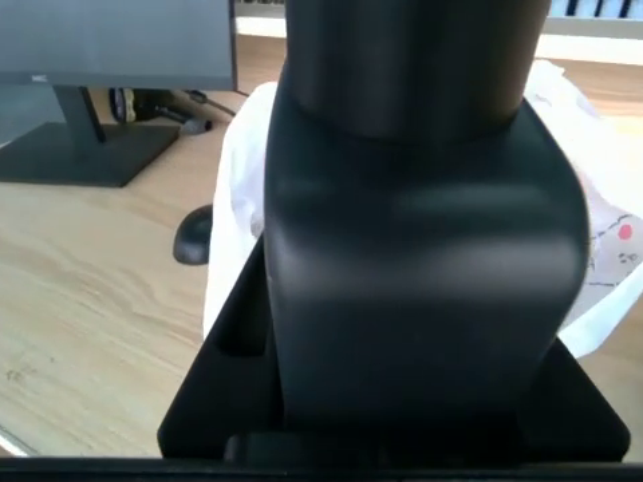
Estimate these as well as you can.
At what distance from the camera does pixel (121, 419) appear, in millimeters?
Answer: 278 mm
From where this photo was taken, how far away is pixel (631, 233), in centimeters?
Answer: 31.5 cm
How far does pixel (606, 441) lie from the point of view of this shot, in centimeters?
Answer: 6.5 cm
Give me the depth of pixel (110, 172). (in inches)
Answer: 22.5 in
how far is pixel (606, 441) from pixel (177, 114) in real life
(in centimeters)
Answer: 74.3 cm
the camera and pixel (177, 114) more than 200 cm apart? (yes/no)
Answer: no
